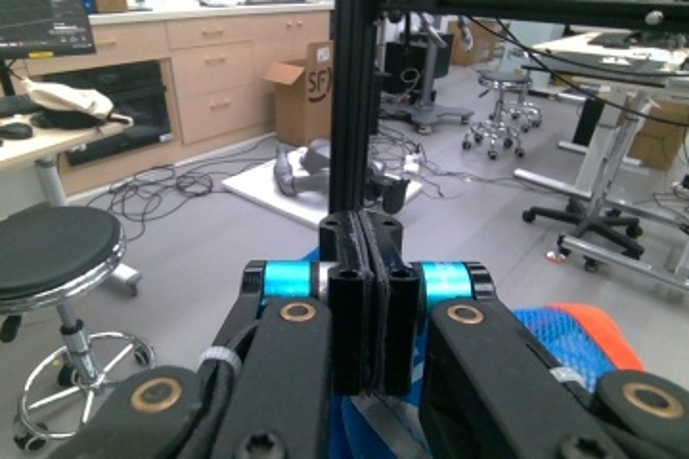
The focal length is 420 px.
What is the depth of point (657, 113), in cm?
249.4
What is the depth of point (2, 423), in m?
1.10
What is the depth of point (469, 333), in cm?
6.7
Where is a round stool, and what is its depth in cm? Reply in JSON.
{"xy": [31, 253], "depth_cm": 79.7}
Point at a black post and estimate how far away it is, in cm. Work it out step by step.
Position in the image: (353, 106)
Endpoints: (331, 106), (371, 107)
Span in pixels = sqrt((371 - 331)^2 + (107 - 106)^2) = 40 px
Real span ≈ 10.2 cm
Depth = focal length * real span / span in pixels = 420 * 10.2 / 40 = 107.1 cm
